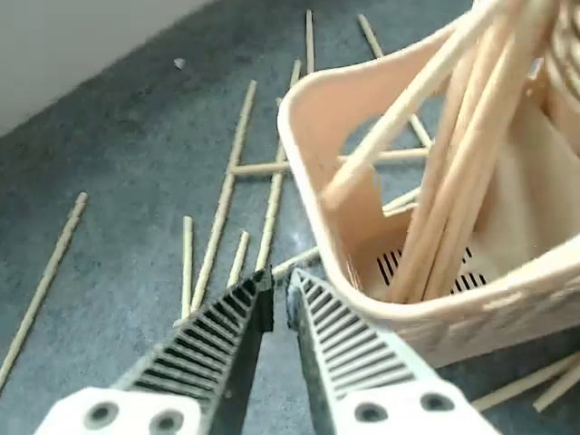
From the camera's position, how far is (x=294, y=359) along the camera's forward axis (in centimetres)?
26.9

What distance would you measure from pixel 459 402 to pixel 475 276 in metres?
0.197

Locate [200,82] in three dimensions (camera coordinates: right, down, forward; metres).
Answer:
(-0.078, -0.120, 0.385)

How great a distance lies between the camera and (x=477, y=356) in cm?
24.0

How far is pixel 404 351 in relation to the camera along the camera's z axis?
0.300 feet

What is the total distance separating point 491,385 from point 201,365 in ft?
0.676

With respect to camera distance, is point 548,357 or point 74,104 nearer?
point 548,357

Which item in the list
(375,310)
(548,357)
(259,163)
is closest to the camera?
(375,310)

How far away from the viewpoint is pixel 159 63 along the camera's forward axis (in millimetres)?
405

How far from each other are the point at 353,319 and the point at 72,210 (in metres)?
0.314

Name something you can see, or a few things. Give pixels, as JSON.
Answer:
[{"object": "basket", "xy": [304, 173]}]

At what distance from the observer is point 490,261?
25.3cm

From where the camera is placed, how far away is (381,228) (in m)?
0.263

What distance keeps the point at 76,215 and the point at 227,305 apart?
28.1 centimetres

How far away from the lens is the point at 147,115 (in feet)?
1.245

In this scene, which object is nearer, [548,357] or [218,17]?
[548,357]

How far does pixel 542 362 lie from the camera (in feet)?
0.769

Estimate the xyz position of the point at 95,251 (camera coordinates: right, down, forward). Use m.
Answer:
(-0.149, 0.031, 0.326)
